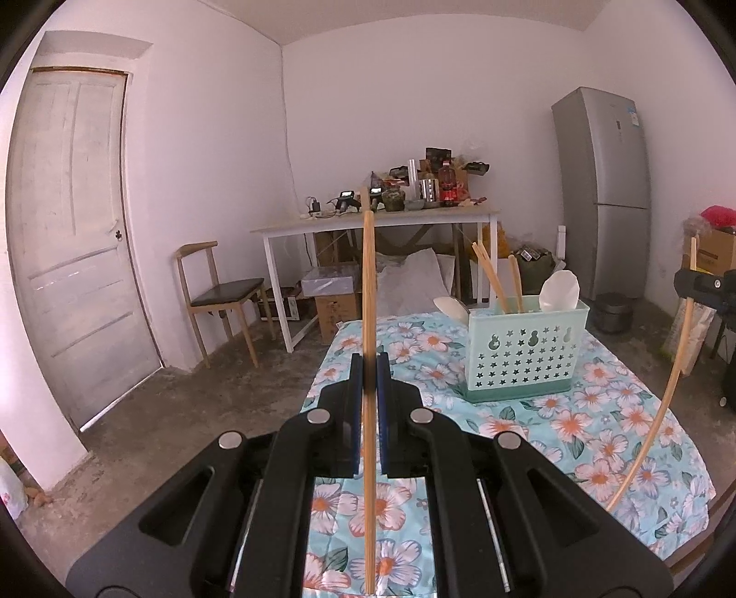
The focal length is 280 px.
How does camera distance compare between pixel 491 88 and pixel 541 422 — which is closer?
pixel 541 422

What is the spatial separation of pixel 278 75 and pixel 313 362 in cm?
276.3

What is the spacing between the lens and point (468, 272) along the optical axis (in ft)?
6.280

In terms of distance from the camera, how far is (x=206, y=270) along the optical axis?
1570 millimetres

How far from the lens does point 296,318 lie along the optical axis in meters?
1.993

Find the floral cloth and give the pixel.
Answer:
(612, 442)

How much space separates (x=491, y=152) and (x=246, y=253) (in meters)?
2.128

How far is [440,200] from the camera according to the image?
4.961 ft

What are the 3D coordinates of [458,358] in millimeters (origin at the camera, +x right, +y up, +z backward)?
(156, -116, -471)

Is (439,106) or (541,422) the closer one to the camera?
(541,422)

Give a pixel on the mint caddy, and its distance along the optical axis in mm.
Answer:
[525, 354], 343 mm

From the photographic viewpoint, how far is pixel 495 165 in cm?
202.7

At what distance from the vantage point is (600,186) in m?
1.373

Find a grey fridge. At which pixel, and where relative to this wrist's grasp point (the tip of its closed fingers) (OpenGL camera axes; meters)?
[603, 193], offset (1.636, 0.728, -1.250)

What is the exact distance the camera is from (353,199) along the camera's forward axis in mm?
1687

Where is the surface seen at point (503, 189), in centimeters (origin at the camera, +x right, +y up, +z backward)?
(111.8, 86.6, -206.6)

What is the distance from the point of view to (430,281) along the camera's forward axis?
5.616 ft

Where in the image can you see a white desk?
[377,221]

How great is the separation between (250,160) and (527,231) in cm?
238.1

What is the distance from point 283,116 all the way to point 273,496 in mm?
3038

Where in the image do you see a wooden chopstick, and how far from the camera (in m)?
[368, 285], 0.129 m

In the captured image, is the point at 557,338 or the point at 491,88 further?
the point at 491,88
